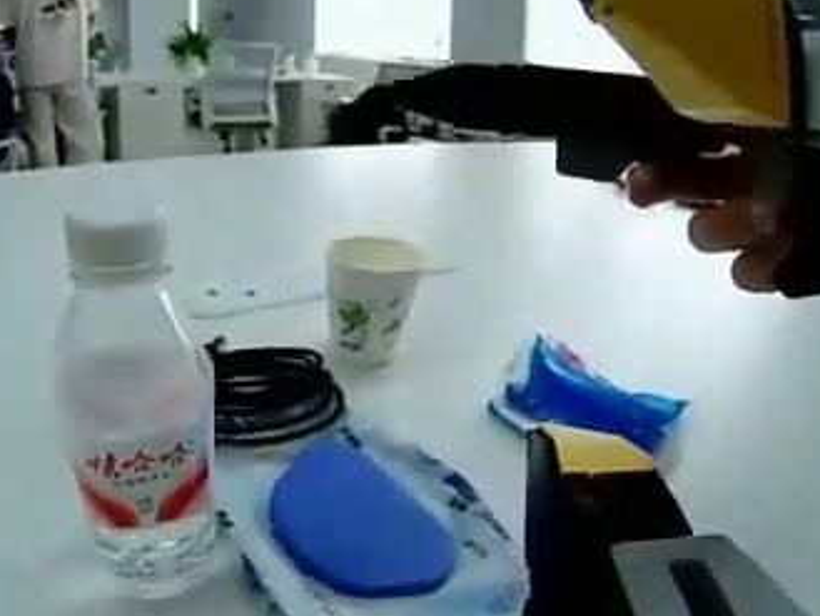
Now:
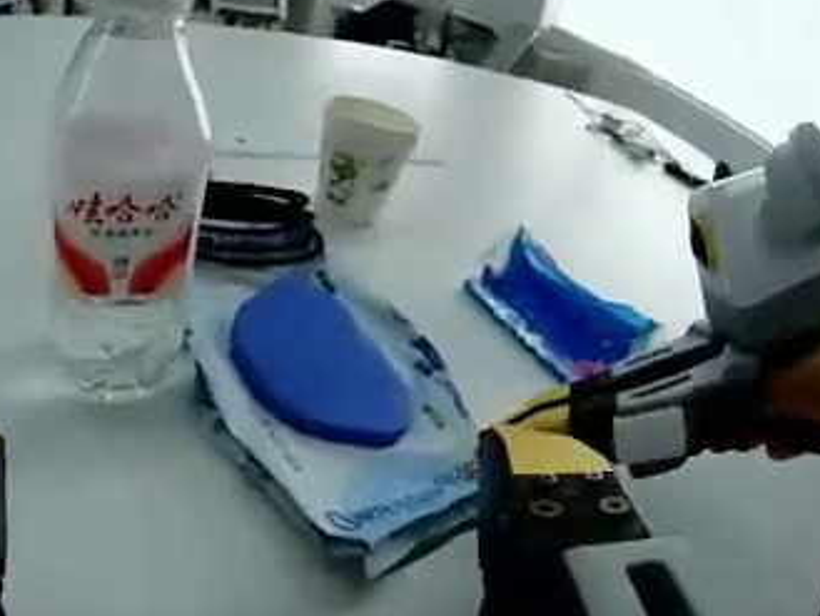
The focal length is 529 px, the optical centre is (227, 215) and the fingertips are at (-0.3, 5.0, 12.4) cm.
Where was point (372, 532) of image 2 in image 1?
out of view
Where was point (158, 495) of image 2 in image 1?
out of view
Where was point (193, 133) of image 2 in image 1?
[189, 379]
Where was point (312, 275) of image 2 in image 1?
[338, 434]
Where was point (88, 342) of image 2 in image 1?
[129, 548]
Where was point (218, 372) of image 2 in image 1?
[263, 557]
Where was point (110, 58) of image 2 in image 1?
[99, 313]
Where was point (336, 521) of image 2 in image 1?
out of view
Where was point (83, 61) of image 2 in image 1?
[75, 311]
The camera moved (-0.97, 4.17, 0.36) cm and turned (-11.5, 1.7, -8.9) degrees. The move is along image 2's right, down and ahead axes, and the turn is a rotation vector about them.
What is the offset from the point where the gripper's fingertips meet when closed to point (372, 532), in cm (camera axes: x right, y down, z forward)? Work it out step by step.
In image 1: out of view, so can't triangulate
Estimated depth ≈ 15.6 cm
Right of the camera ≈ 5.1 cm
Down from the camera ≈ 11.1 cm
Offset = (right, down, depth) − fingertips = (5.1, 11.1, 15.6) − (-0.3, 5.0, 12.4) = (5.4, 6.1, 3.2) cm
Between the fingers? no
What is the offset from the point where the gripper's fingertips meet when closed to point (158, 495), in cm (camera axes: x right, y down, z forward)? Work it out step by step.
In image 1: out of view, so can't triangulate
Estimated depth ≈ 17.9 cm
Right of the camera ≈ -2.6 cm
Down from the camera ≈ 10.6 cm
Offset = (right, down, depth) − fingertips = (-2.6, 10.6, 17.9) − (-0.3, 5.0, 12.4) = (-2.3, 5.6, 5.5) cm
Between the fingers? no
